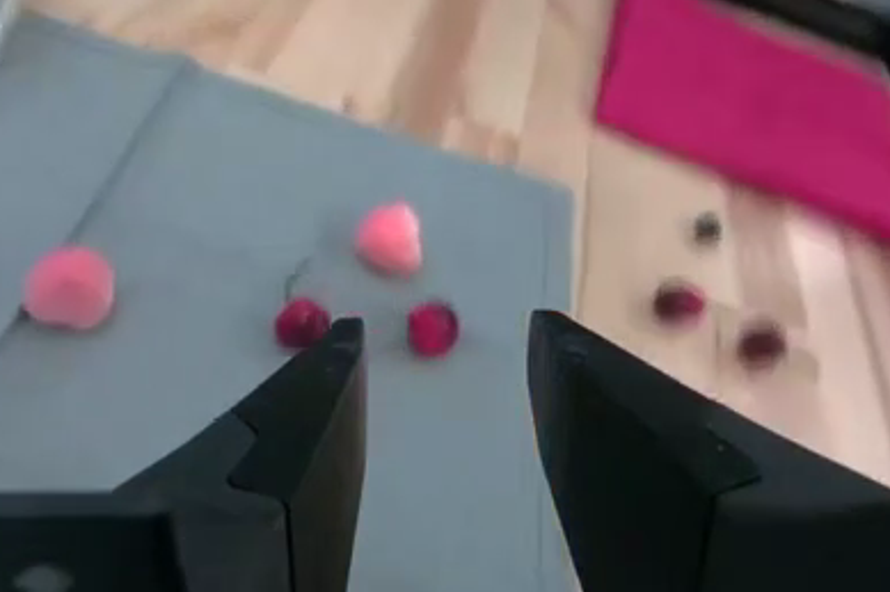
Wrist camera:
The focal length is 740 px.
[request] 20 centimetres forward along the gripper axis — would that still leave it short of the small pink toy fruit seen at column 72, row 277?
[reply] Nope.
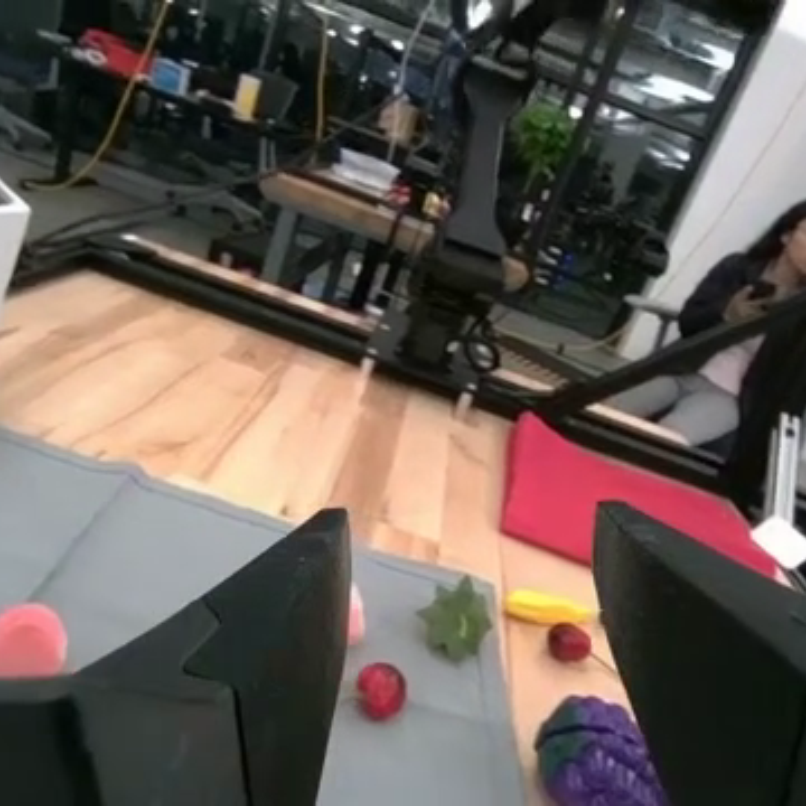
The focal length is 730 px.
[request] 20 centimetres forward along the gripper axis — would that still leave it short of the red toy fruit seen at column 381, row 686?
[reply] Nope.
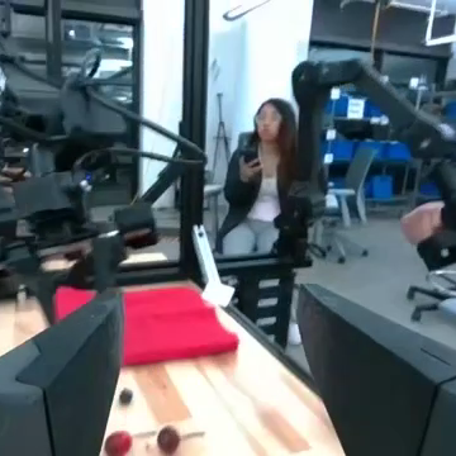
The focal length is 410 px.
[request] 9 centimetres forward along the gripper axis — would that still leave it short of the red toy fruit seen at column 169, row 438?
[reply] Yep.
